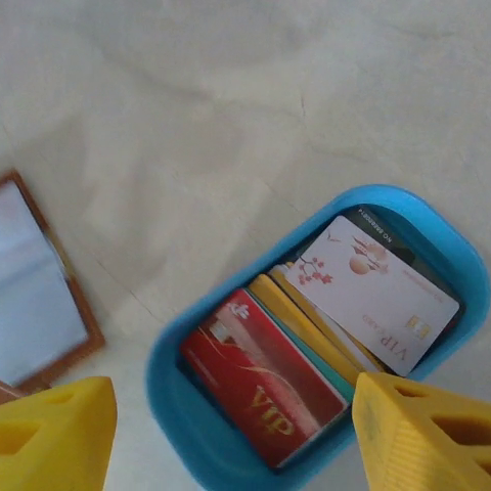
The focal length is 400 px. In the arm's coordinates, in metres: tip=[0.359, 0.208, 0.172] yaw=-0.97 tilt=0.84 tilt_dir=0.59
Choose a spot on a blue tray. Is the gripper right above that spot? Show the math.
Blue tray: pixel (215, 452)
Going straight down, the gripper lands at: (233, 403)
Error right in the picture ~ -0.010 m
Error up in the picture ~ -0.026 m
Picture right, in the arm's axes = (cos(yaw), sin(yaw)) = (cos(-0.97), sin(-0.97)) = (0.565, -0.825)
Picture up, in the arm's axes = (-sin(yaw), cos(yaw)) = (0.825, 0.565)
Move = error right * picture right + error up * picture up = -0.010 * (0.565, -0.825) + (-0.026) * (0.825, 0.565) = (-0.027, -0.006) m
New position = tip + move = (0.359, 0.208) + (-0.027, -0.006) = (0.332, 0.202) m
Distance to move = sqrt((-0.027)**2 + (-0.006)**2) = 0.028 m
Lined up (within 0.02 m)? 0.028 >= 0.02, so no
